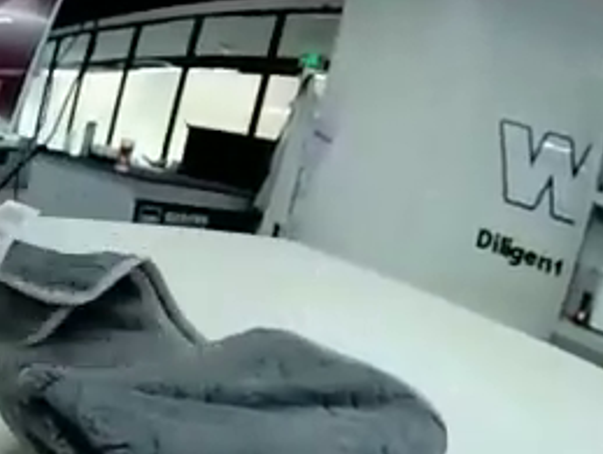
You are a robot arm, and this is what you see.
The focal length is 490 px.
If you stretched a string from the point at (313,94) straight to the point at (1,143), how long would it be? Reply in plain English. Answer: Straight line: 2.50 meters.
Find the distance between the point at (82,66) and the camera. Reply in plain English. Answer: The camera is 5.30 meters from the point at (82,66).
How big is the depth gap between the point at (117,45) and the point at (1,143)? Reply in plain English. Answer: Approximately 4.71 meters.
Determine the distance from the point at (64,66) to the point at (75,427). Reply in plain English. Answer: My estimate is 6.67 meters.
